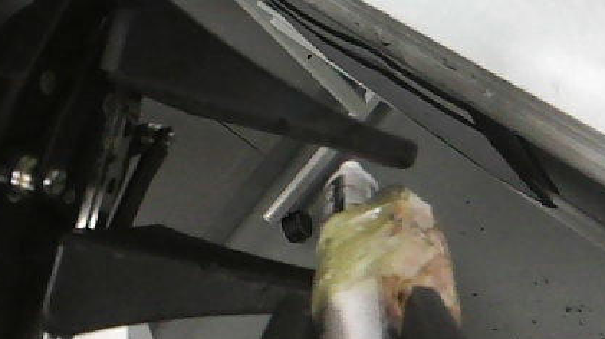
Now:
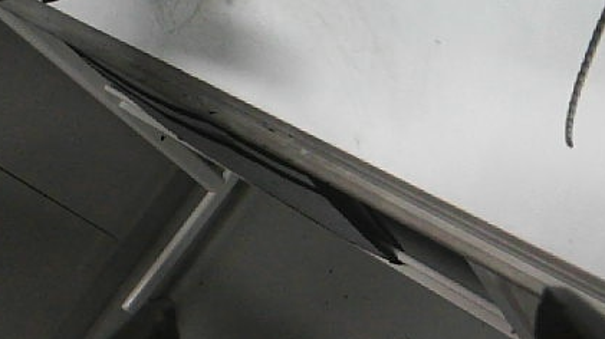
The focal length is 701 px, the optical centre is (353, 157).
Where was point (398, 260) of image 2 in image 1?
[553, 204]
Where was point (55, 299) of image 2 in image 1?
[203, 204]
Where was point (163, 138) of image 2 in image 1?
[309, 57]
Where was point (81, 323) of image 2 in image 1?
[225, 228]
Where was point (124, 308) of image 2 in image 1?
[265, 218]
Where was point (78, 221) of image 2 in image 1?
[226, 133]
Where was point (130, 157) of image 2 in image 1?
[276, 73]
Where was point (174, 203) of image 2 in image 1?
hidden
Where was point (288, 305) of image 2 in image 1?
hidden
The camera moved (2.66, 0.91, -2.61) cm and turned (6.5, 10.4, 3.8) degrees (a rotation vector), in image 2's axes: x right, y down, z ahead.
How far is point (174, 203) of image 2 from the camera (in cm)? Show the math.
Same point in image 1: hidden, so can't triangulate
Depth ~ 144.3 cm
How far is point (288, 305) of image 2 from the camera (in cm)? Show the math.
Same point in image 1: hidden, so can't triangulate
Depth ~ 129.7 cm
